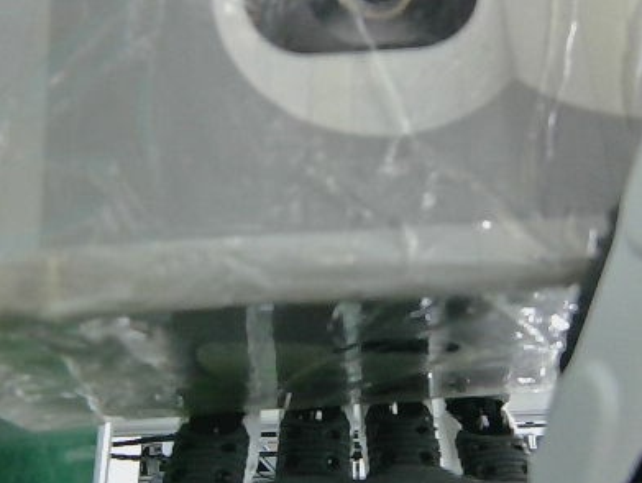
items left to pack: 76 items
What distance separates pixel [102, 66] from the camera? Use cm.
approximately 10.6 centimetres
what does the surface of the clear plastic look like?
it's wrinkled and creased, with shiny white glints.
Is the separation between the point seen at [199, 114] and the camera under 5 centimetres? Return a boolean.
false
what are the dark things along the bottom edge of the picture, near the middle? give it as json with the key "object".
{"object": "black ridged robot fingers"}
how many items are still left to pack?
there are 76 items left to pack.
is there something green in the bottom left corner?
yes, there's a green area in the bottom left corner.
